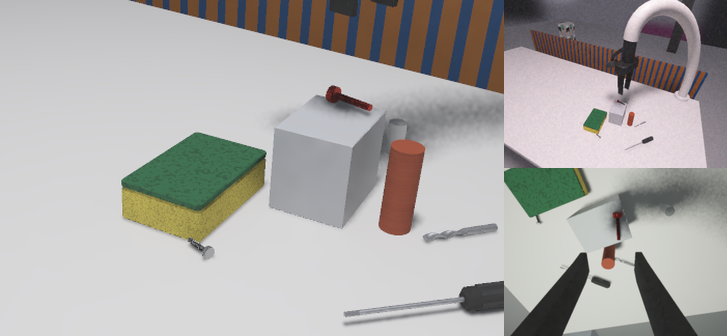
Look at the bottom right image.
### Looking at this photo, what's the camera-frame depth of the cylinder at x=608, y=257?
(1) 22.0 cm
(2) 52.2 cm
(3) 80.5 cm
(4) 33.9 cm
1

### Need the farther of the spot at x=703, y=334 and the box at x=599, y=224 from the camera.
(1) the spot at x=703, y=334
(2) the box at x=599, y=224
1

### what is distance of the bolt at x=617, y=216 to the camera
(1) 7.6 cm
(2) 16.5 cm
2

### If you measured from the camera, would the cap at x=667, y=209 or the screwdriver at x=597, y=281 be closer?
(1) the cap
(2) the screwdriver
1

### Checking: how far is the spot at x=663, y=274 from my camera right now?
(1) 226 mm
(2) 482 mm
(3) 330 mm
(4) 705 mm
3

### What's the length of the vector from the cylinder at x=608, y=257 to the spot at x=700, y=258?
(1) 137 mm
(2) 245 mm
2

